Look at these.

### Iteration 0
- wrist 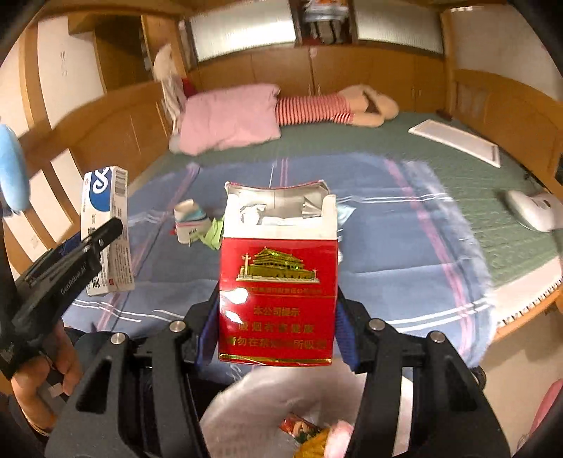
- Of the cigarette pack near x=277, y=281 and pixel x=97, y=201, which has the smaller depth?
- the cigarette pack near x=277, y=281

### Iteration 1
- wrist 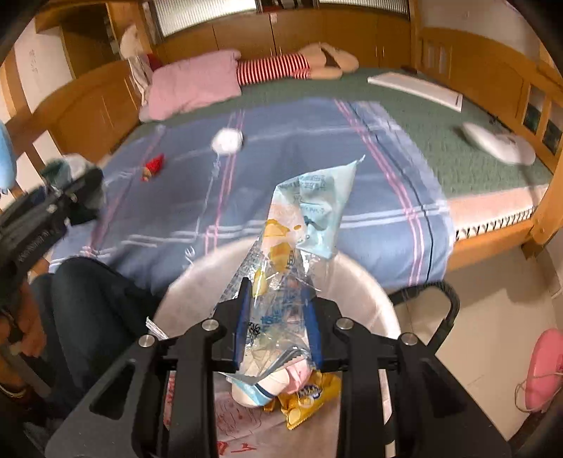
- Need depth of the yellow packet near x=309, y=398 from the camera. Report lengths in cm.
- 25.6 cm
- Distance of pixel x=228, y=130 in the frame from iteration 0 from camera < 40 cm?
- nope
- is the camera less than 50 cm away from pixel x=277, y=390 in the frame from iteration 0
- yep
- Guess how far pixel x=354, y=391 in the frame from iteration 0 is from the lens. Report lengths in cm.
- 19.9 cm
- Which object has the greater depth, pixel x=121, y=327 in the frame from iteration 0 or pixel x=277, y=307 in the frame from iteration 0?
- pixel x=121, y=327 in the frame from iteration 0
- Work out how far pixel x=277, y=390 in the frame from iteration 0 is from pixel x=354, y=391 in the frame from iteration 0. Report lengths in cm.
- 9.6 cm
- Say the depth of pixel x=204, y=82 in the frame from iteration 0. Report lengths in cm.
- 120.5 cm
